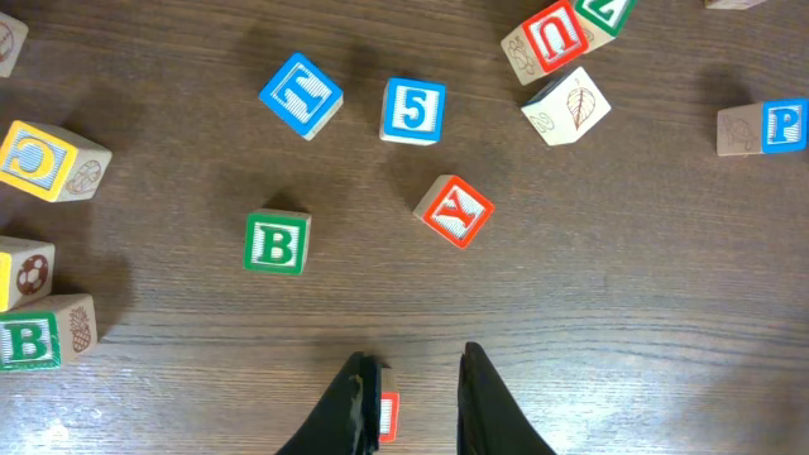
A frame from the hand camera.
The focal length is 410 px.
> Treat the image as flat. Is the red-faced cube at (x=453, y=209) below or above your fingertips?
Above.
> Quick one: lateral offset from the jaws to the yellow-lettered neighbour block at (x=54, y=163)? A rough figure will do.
Left: 17 centimetres.
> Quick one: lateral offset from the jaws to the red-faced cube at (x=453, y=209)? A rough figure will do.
Right: 3 centimetres.
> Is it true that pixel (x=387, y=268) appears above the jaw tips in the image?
Yes.
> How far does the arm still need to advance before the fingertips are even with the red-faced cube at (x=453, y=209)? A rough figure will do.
Approximately 13 centimetres.
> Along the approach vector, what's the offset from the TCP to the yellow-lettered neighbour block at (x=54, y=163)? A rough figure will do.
Approximately 12 centimetres.
